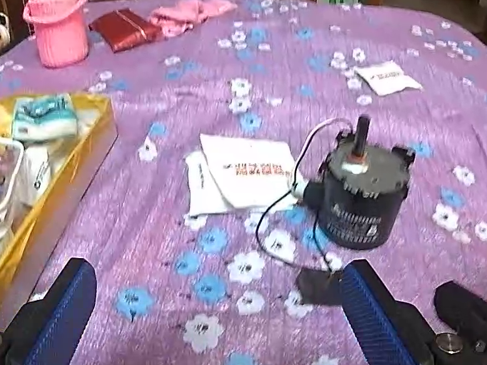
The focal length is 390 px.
The real-world distance between the pink-sleeved bottle at [54, 21] and the white sachet at [387, 77] is approximately 45.2cm.
The scene depth at the red pouch is 58.0cm.
The segment joining the gold tray at [89, 159] and the pink cloth at [192, 13] has a length of 40.4cm.
Of the black motor and the white leaflet, the shallower in depth is the black motor.
Out of the purple flowered tablecloth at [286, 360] and the pink-sleeved bottle, the one further from the camera is the pink-sleeved bottle.
To fit around the white leaflet, the fingers should spread 6.3cm.
